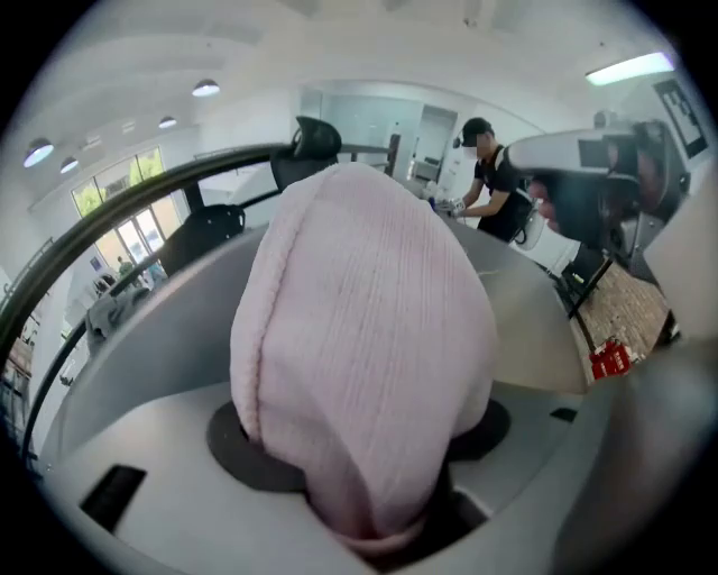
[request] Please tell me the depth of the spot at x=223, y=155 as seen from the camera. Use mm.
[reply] Around 427mm.
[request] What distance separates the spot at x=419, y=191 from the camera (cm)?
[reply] Around 129.2cm.
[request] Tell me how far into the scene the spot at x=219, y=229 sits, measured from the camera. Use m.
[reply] Around 0.422m.
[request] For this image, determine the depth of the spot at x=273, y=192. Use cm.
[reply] Around 73.4cm.
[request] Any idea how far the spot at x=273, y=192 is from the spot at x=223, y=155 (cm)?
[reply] Around 31.4cm.
